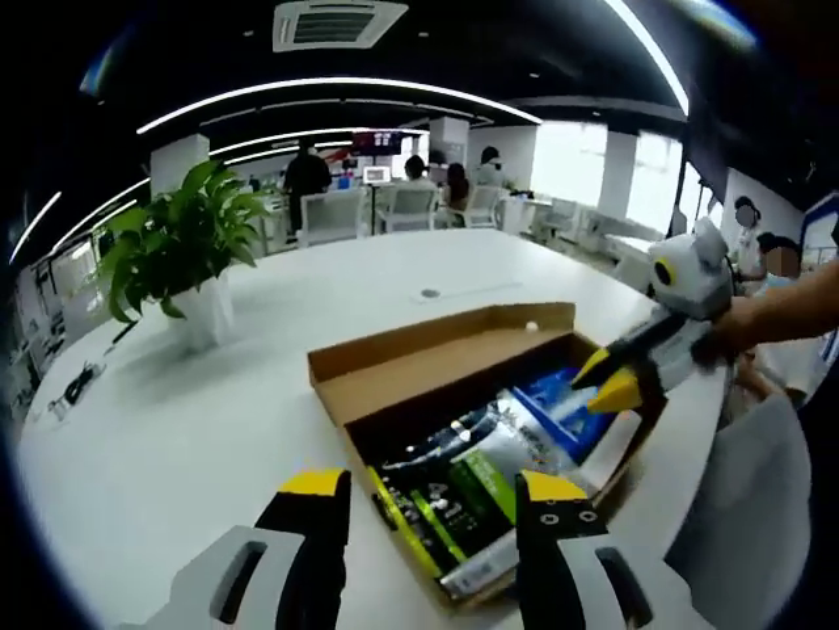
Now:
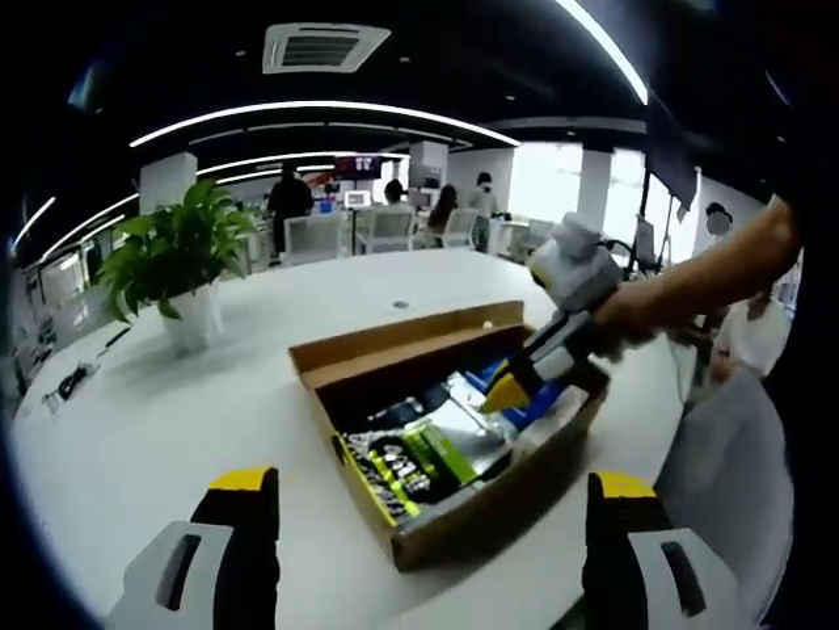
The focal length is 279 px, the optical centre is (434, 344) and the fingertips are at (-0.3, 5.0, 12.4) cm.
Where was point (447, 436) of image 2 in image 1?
[497, 469]
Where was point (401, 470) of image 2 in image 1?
[447, 512]
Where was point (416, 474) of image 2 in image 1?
[463, 516]
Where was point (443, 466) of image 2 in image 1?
[493, 505]
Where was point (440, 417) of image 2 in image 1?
[489, 446]
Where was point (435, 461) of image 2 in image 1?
[485, 500]
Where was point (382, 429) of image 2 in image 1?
[424, 463]
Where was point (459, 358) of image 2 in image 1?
[508, 372]
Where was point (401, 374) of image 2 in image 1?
[445, 398]
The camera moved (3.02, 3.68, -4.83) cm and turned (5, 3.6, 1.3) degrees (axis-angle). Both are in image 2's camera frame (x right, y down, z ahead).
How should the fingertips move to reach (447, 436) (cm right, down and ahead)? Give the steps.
Same point in image 1: (497, 469)
Lens distortion: too large to triangulate
Estimated depth ≈ 25.8 cm
Right of the camera ≈ 1.3 cm
Down from the camera ≈ 8.8 cm
From the fingertips = (right, down, depth) - fingertips = (1.3, 8.8, 25.8) - (-0.3, 5.0, 12.4) = (1.6, 3.8, 13.4) cm
Between the fingers? no
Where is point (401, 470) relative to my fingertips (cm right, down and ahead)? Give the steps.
Same point in image 1: (447, 512)
Lens distortion: too large to triangulate
Estimated depth ≈ 22.7 cm
Right of the camera ≈ -2.8 cm
Down from the camera ≈ 11.0 cm
From the fingertips = (right, down, depth) - fingertips = (-2.8, 11.0, 22.7) - (-0.3, 5.0, 12.4) = (-2.5, 6.0, 10.3) cm
Between the fingers? no
